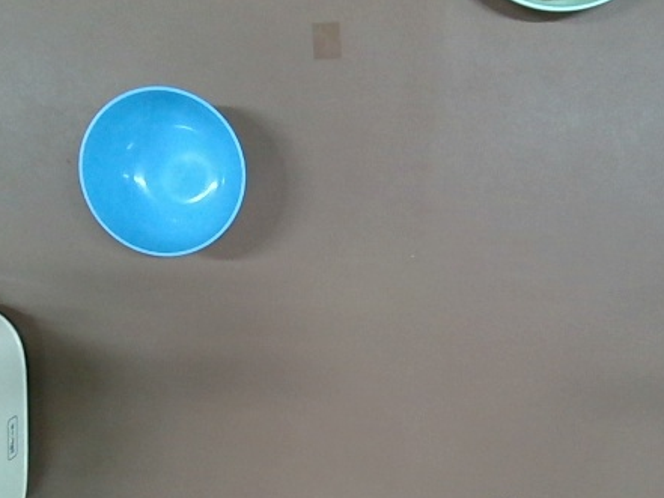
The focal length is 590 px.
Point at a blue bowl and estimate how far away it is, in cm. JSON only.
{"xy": [163, 160], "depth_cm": 50.4}
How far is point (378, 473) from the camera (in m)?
0.577
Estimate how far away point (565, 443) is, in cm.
57.1
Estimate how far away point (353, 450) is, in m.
0.573
